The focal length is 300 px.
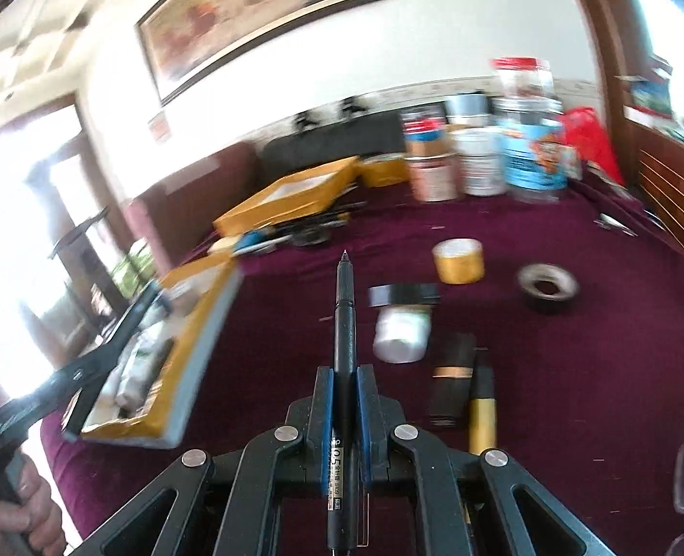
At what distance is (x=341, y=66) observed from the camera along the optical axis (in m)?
1.456

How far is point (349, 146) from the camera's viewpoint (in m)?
1.520

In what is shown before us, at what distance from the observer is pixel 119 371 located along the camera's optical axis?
0.909 feet

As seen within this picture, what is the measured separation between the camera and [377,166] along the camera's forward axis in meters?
0.602

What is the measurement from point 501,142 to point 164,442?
1.901 feet

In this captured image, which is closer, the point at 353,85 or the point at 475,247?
the point at 475,247

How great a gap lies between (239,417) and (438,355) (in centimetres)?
17.4

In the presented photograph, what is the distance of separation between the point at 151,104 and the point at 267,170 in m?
1.476

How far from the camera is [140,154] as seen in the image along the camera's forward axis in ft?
7.354

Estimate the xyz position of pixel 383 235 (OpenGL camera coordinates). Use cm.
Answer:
(5.9, 6.1, -42.1)

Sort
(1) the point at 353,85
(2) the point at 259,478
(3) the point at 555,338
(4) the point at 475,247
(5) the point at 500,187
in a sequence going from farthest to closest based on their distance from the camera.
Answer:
(1) the point at 353,85, (5) the point at 500,187, (4) the point at 475,247, (3) the point at 555,338, (2) the point at 259,478

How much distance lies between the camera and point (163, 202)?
1283mm

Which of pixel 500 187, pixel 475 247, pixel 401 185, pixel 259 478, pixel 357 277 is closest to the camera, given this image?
pixel 259 478

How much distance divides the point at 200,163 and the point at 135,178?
1.675 meters

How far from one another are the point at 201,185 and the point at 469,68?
163.9cm

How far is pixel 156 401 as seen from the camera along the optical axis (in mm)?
192

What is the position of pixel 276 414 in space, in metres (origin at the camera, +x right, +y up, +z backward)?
(-0.052, -0.109, -0.216)

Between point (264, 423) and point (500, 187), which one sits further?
point (500, 187)

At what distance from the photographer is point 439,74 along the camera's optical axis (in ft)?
4.342

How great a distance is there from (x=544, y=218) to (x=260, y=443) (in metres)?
0.435

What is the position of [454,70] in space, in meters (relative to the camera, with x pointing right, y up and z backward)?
(0.622, 1.172, -1.278)

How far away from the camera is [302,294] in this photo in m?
0.352
